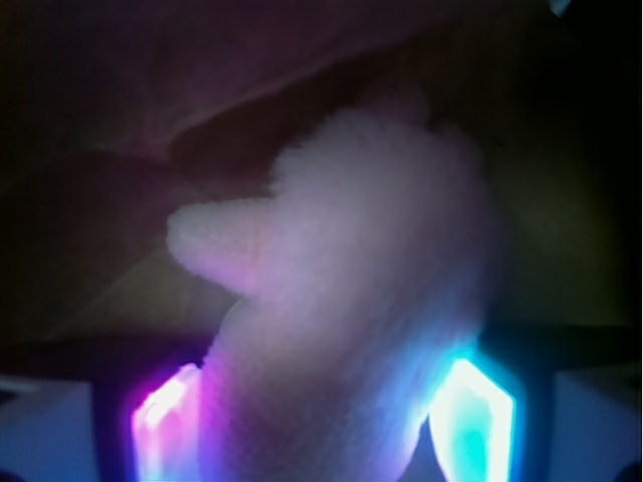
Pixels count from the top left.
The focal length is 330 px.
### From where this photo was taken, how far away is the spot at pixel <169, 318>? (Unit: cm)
8.3 cm.

